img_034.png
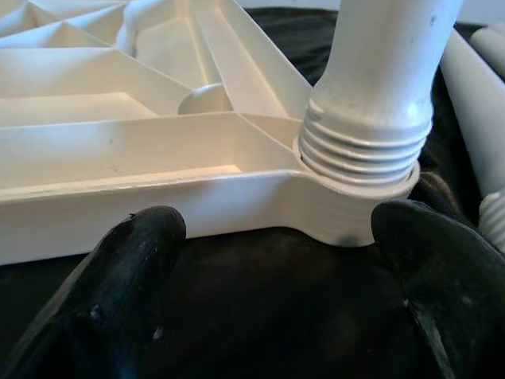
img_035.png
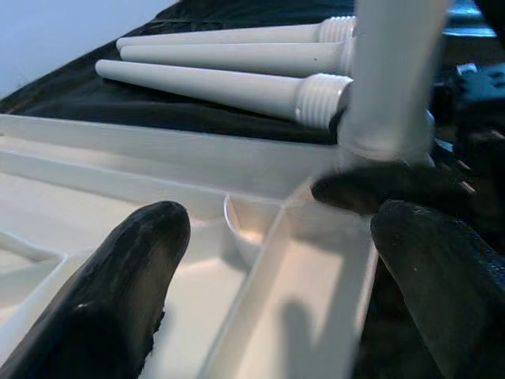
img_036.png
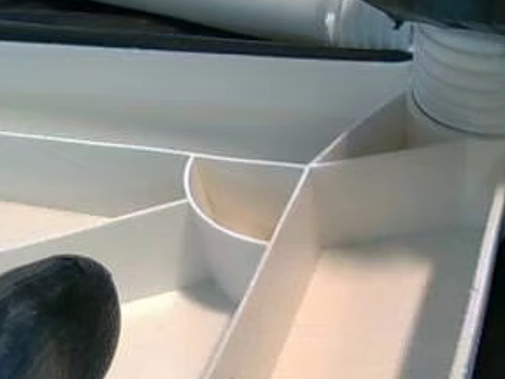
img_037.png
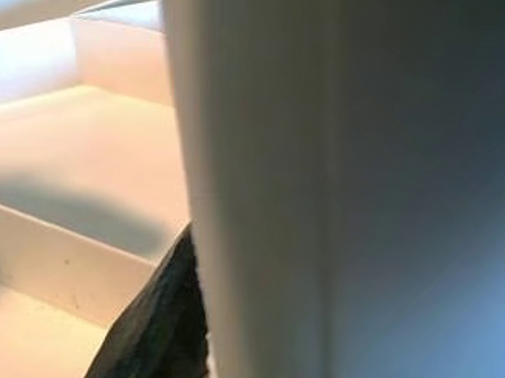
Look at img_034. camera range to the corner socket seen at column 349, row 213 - 5 inches
